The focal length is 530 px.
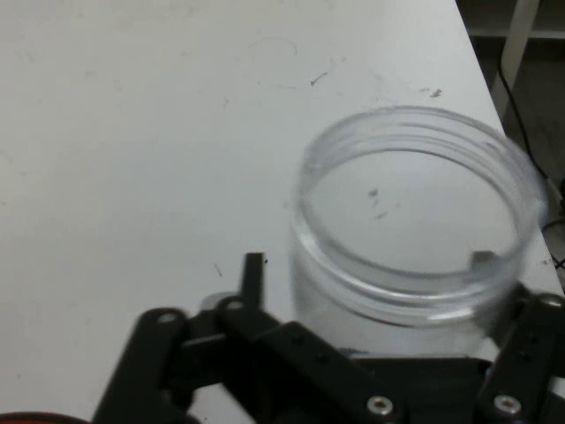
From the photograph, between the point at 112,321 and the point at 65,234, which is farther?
the point at 65,234

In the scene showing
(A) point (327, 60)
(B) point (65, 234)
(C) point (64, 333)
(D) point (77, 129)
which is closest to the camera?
(C) point (64, 333)

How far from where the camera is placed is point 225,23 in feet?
1.741

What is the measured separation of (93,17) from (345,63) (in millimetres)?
264

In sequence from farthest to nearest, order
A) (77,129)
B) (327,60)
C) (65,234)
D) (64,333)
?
(327,60)
(77,129)
(65,234)
(64,333)

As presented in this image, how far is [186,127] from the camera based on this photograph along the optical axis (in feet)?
1.406

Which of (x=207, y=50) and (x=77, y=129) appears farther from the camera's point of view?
(x=207, y=50)

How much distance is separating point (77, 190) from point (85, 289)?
0.088 metres

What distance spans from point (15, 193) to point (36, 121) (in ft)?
0.263

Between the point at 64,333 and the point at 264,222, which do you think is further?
the point at 264,222

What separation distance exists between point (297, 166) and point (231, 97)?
0.101 m

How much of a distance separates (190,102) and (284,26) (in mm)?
139

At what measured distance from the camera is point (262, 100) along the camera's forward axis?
1.473ft

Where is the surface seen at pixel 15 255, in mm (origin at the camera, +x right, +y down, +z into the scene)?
(-173, 29, 349)

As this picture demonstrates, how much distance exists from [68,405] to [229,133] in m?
0.225

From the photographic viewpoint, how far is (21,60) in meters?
0.497

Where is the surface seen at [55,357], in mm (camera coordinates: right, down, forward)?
(-128, 82, 302)

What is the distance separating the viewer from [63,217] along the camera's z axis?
370mm

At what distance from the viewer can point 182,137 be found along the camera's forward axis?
42.1 cm

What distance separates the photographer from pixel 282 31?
0.517 meters

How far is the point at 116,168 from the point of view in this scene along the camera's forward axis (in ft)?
1.312

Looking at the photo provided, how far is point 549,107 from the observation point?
126.7cm

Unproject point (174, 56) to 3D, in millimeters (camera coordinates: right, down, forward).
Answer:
(-100, -142, 494)
